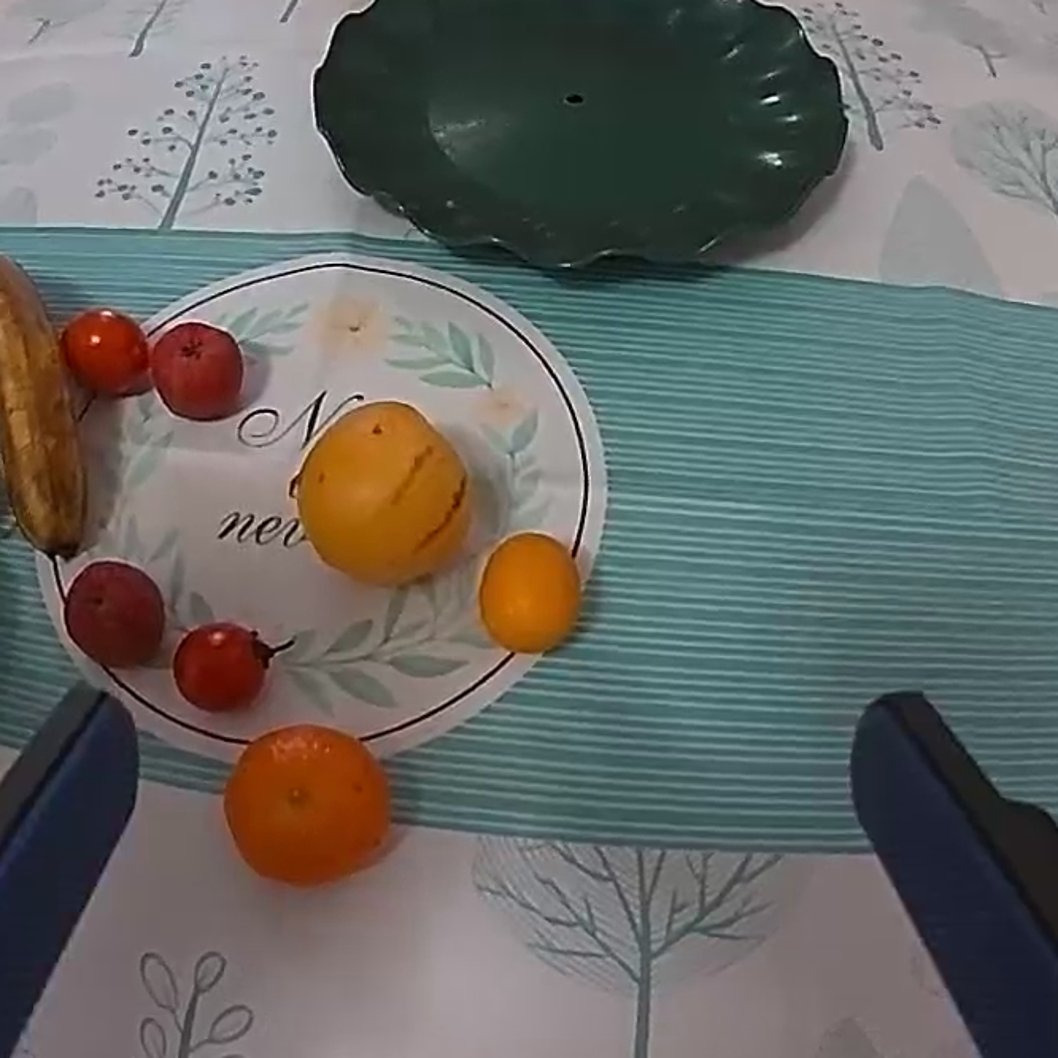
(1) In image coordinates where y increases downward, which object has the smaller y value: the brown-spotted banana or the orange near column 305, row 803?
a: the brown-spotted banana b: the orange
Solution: a
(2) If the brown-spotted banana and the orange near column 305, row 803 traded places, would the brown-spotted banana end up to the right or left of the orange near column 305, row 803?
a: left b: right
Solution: b
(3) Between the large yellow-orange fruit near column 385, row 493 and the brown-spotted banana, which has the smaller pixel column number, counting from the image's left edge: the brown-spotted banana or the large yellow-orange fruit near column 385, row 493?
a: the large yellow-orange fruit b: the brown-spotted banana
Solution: b
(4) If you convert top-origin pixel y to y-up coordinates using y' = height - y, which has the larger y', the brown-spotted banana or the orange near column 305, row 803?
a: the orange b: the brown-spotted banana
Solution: b
